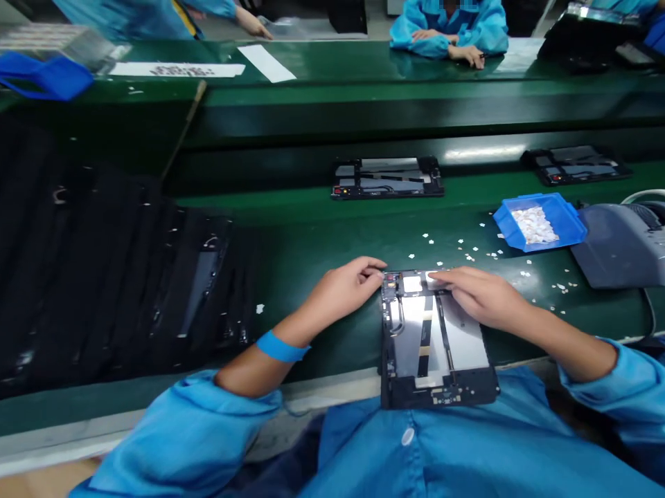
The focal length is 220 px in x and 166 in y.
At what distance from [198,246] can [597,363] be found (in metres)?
0.520

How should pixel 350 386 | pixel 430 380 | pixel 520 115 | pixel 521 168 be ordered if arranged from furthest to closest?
pixel 520 115 → pixel 521 168 → pixel 350 386 → pixel 430 380

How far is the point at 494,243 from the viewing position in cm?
35.8

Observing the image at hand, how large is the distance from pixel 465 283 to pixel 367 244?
21.8 centimetres

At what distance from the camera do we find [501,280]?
8.78 inches

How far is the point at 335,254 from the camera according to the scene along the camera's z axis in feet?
1.387

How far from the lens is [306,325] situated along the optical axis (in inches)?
11.37

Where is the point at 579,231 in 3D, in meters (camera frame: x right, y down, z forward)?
(0.429, -0.043, 0.271)

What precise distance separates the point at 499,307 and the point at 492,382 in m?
0.165

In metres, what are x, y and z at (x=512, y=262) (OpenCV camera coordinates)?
(0.330, 0.035, 0.333)

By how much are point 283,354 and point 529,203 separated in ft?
1.803

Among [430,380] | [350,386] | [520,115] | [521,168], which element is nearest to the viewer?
[430,380]

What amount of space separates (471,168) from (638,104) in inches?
36.91

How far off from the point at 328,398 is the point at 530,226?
52.1 centimetres

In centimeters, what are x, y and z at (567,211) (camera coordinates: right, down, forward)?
(42.5, -9.4, 29.1)

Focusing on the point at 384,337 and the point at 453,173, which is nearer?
the point at 384,337

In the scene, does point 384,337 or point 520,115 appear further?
point 520,115

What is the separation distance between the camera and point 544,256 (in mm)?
321

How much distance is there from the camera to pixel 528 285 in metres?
0.307

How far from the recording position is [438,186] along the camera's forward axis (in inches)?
17.32

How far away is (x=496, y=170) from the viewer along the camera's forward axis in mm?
433

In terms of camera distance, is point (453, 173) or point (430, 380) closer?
point (430, 380)

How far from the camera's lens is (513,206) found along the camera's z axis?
349mm
